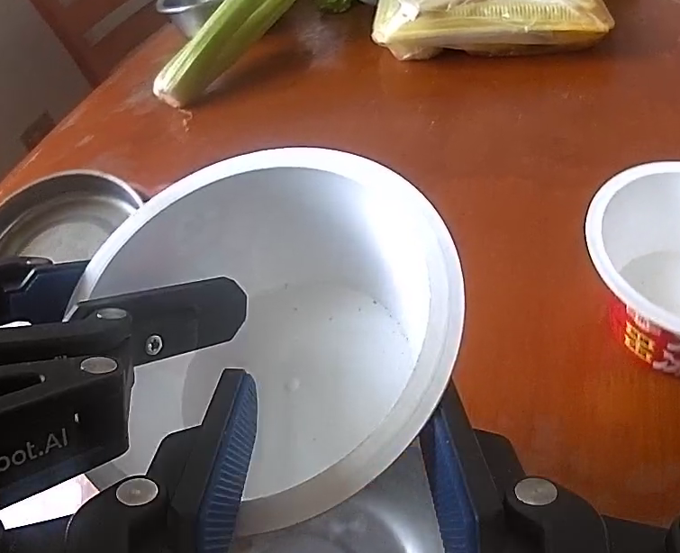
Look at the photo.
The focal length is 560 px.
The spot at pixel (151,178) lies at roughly 17 inches from the camera.
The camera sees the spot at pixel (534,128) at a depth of 14 inches.
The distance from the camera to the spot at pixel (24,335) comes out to 4 inches.
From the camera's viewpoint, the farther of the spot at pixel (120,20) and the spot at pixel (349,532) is the spot at pixel (120,20).
